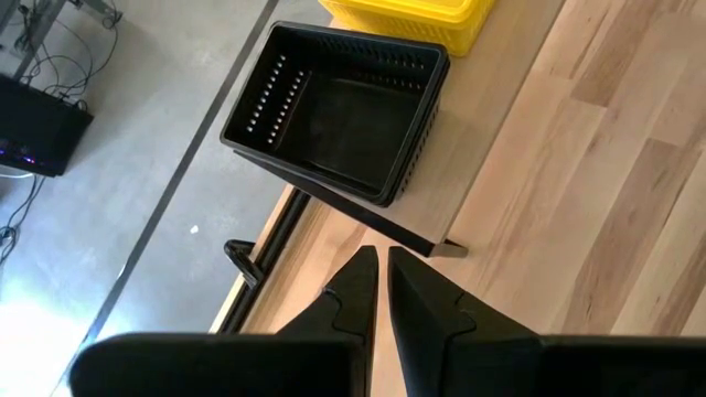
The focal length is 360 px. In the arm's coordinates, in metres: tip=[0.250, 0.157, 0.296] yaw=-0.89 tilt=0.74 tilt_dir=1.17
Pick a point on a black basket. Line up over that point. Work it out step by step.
Black basket: pixel (343, 110)
Going straight down, the gripper lands at: (482, 294)
Offset right in the image ≈ -0.093 m
Offset up in the image ≈ 0.164 m
Image right, in the arm's axes = (cos(yaw), sin(yaw)) = (cos(-0.89), sin(-0.89)) = (0.629, -0.777)
Image up, in the arm's axes = (-sin(yaw), cos(yaw)) = (0.777, 0.629)
Move = offset right * image right + offset up * image up = -0.093 * (0.629, -0.777) + 0.164 * (0.777, 0.629) = (0.069, 0.175) m
New position = tip + move = (0.250, 0.157) + (0.069, 0.175) = (0.319, 0.332) m
Length of the move = sqrt(0.069^2 + 0.175^2) = 0.188 m
Lined up to begin with (within 0.02 m)? 0.188 >= 0.02, so no
